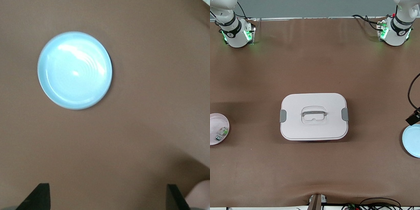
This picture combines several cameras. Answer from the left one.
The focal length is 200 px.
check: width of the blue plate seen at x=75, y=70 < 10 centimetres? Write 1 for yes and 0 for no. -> 0
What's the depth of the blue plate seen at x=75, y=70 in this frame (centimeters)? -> 49.8 centimetres
